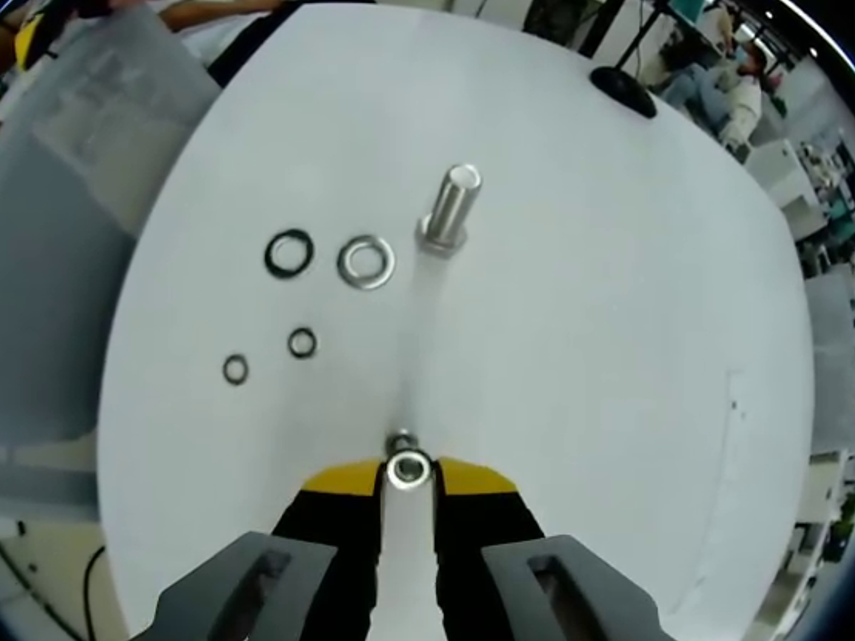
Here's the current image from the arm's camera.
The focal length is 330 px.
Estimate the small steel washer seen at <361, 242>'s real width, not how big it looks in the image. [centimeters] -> I'd put it at 3.6 cm.
